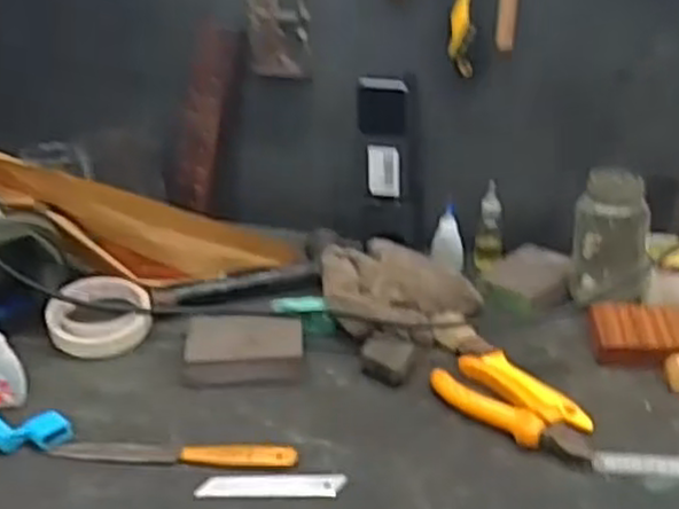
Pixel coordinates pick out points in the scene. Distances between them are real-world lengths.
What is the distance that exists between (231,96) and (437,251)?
0.924 feet

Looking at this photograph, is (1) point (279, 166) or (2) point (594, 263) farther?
(1) point (279, 166)

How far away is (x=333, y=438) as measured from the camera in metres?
0.66

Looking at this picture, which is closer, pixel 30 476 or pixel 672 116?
pixel 30 476

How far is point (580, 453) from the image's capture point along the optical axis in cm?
62.2

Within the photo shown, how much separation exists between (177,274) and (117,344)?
0.13 m

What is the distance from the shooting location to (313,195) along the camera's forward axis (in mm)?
927

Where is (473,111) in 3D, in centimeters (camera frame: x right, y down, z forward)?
(14.2, -15.1, 87.0)

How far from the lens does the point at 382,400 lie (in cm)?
70.7

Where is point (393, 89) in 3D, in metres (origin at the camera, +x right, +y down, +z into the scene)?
(0.054, -0.161, 0.812)

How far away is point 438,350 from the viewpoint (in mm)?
752

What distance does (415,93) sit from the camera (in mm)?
870

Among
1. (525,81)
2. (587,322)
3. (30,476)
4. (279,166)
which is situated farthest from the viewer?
(279,166)

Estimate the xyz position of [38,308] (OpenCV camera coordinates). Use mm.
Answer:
(-270, 49, 788)

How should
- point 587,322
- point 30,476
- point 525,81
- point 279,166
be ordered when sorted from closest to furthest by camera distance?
point 30,476, point 587,322, point 525,81, point 279,166

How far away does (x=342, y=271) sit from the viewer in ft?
2.68

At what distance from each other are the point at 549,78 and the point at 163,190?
451 millimetres

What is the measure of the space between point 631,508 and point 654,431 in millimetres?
94

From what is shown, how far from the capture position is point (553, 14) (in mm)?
812

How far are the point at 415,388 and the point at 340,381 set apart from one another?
0.07m

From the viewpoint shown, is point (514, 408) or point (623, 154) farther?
point (623, 154)

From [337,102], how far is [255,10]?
0.12m

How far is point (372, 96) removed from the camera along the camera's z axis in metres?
0.83
